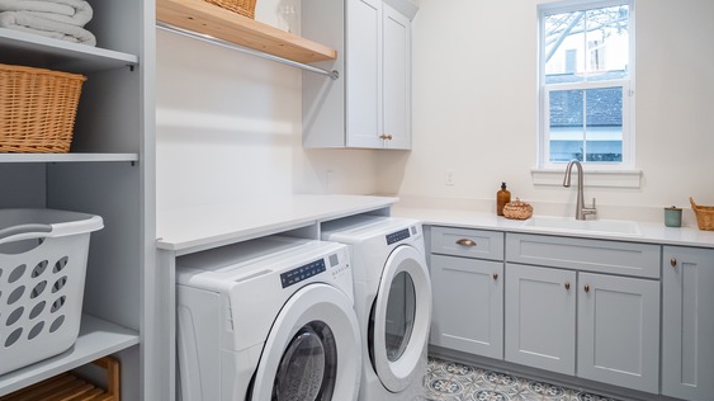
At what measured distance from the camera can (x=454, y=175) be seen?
366 cm

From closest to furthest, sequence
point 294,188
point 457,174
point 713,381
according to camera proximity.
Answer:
point 713,381, point 294,188, point 457,174

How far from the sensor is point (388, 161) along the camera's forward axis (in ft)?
12.9

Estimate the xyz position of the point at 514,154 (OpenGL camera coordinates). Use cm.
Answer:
(102, 30, -346)

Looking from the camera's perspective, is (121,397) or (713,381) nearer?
(121,397)

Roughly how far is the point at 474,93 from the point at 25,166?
9.21 ft

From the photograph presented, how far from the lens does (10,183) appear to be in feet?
4.83

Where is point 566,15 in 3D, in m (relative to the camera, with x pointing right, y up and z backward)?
(1.32, 1.17, -3.42)

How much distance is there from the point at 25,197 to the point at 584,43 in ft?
10.5

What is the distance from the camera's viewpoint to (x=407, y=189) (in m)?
3.87

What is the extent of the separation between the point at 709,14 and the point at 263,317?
298 cm

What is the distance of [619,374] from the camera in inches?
102

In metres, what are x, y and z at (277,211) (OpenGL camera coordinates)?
(-0.33, -0.05, -2.11)

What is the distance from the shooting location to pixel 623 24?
10.7 feet

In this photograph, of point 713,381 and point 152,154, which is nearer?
point 152,154

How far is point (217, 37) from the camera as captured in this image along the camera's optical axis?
7.69ft

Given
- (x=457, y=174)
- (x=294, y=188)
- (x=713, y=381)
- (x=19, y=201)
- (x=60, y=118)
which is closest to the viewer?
(x=60, y=118)

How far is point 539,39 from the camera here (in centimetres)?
344

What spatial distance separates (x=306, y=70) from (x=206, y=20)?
0.76m

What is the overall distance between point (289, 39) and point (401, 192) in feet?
5.58

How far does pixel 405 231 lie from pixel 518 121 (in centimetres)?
155

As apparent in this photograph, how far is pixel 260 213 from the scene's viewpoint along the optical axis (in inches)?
79.6

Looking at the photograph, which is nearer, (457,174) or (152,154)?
(152,154)
